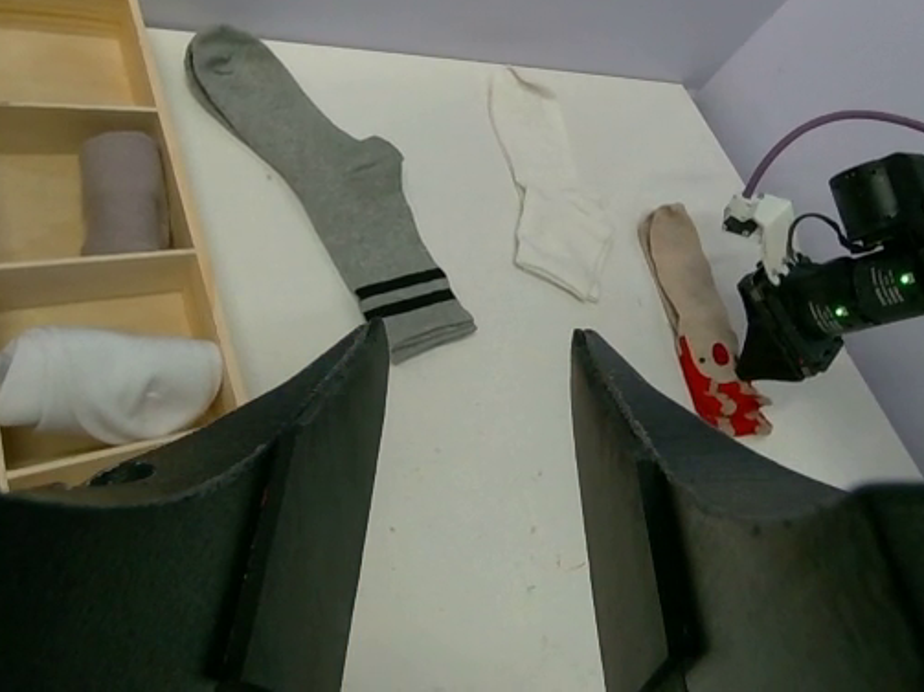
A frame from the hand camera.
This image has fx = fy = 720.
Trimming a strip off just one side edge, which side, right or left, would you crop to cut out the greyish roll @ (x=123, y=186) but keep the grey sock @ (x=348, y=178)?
left
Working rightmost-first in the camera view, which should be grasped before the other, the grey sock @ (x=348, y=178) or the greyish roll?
the grey sock
